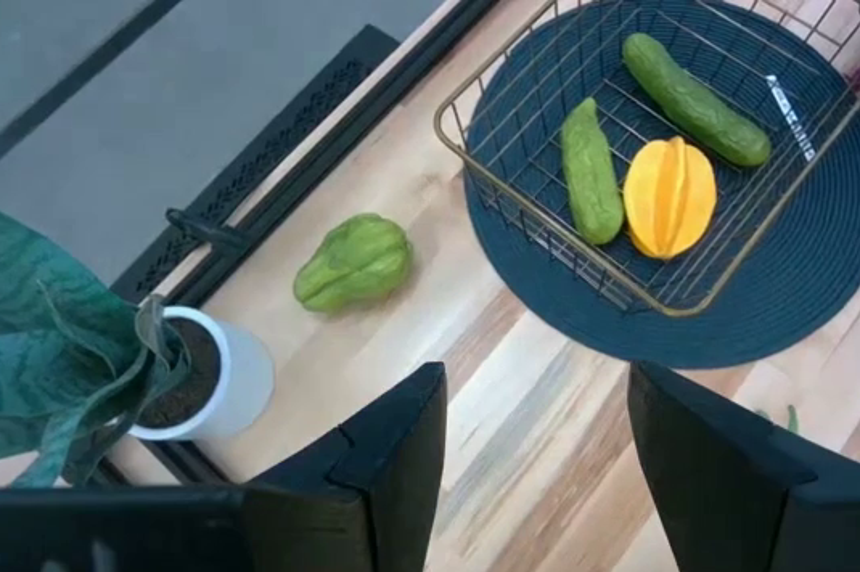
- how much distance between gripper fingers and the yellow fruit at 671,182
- 34.5 cm
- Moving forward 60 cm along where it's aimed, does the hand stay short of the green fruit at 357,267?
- No
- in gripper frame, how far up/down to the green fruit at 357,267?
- 6.4 cm down
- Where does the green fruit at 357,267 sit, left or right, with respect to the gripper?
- Left
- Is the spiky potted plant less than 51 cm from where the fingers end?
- Yes
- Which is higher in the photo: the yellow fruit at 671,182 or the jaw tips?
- The yellow fruit at 671,182
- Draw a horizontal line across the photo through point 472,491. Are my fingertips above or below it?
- Above
